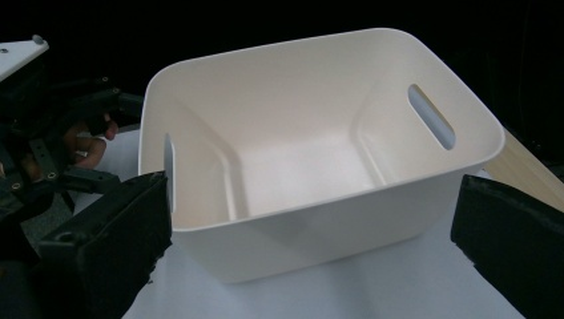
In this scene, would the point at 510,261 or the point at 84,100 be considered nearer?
the point at 510,261

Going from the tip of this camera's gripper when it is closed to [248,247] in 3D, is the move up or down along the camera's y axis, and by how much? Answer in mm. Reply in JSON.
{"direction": "down", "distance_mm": 57}

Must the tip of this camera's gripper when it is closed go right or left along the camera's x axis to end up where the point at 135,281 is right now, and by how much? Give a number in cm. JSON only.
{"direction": "left", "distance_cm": 4.5}

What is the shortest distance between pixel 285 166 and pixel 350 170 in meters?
0.083

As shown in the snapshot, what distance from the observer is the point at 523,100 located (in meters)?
1.110

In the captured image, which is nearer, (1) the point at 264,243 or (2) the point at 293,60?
(1) the point at 264,243

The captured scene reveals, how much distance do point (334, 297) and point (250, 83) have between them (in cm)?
23.5

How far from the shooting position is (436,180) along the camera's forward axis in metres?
0.191

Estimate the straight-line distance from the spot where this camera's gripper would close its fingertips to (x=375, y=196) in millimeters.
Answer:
92

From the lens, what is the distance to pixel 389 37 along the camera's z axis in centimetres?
30.2

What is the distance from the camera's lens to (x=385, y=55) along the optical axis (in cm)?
31.6

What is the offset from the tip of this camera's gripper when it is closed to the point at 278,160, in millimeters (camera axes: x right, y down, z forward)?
(-13, -5, 270)

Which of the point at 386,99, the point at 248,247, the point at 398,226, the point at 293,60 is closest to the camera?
the point at 248,247

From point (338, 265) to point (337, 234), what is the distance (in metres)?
0.088

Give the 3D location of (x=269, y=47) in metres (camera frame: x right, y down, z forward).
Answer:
(-0.012, -0.111, 0.286)

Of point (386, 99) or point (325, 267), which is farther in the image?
point (386, 99)

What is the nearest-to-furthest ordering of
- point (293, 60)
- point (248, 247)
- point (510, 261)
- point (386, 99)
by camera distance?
point (510, 261) < point (248, 247) < point (293, 60) < point (386, 99)

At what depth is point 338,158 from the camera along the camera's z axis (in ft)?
1.245

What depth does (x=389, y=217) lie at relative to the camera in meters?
0.226

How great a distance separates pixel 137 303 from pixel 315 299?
17.6 cm

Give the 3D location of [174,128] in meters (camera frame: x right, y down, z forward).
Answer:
(-0.107, -0.031, 0.290)

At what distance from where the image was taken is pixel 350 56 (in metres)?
0.317

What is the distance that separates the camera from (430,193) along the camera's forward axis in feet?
0.679

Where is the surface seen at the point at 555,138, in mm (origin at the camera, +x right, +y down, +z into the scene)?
(1032, -77, 1083)

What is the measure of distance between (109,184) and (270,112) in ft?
0.616

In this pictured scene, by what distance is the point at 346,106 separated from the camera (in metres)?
0.370

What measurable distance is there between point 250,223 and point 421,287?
20.6cm
